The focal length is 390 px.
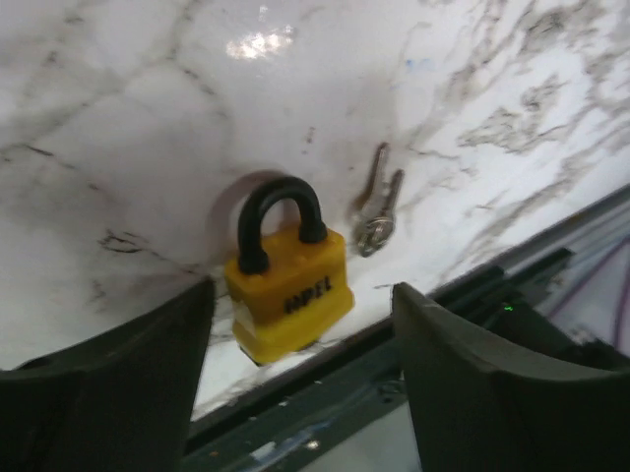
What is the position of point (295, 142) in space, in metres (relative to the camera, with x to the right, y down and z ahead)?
(-0.007, -0.034, 0.132)

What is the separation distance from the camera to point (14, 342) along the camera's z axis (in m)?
0.12

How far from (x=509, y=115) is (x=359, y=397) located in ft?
0.74

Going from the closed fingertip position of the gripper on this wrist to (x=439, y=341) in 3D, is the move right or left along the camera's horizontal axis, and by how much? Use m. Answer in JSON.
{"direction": "right", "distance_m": 0.035}

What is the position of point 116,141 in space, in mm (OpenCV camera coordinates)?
(-54, -27, 102)

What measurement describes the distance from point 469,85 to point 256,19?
99 millimetres

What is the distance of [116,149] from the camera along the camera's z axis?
104mm

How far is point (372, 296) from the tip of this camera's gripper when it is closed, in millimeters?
82

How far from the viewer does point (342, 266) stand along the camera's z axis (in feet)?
0.48

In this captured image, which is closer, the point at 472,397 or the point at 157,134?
the point at 472,397

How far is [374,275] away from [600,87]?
0.557 feet

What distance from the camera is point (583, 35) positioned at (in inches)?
7.15

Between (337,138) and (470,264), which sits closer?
(337,138)

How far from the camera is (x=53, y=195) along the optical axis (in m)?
0.10

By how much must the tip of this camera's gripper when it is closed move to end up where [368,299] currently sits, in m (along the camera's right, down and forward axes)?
(0.036, 0.015, 0.072)

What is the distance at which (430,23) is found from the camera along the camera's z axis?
0.434 feet

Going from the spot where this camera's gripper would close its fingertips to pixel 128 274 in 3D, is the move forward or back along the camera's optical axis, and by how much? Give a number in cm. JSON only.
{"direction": "back", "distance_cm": 2.1}

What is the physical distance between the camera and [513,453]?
0.204 feet

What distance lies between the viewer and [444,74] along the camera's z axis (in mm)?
150

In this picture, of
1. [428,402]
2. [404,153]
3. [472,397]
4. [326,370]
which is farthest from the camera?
[326,370]

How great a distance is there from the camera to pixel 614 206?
356mm

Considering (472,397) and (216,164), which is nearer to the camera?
(472,397)

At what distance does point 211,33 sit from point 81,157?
47mm

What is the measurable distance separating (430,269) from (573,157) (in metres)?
0.12

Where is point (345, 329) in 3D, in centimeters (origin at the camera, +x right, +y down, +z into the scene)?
(1.6, 5.3, 22.7)

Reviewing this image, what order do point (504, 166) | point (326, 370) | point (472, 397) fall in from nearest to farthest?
point (472, 397) → point (504, 166) → point (326, 370)

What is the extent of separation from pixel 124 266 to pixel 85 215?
0.02 m
